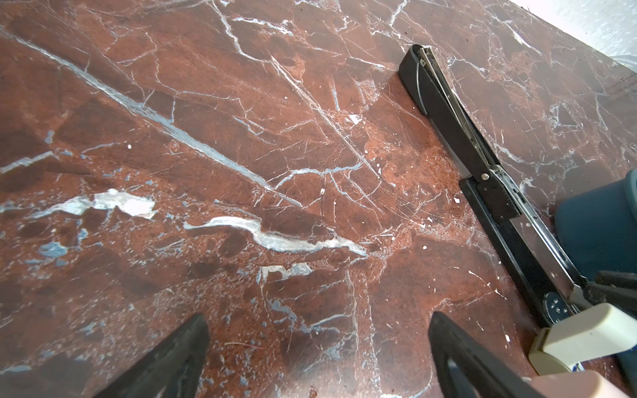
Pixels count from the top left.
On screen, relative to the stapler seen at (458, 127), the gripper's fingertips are lower.
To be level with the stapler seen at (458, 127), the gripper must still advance 16 cm.
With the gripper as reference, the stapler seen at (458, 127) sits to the right.
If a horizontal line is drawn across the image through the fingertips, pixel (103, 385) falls below it.
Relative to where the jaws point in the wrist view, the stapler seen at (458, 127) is 5 cm up.
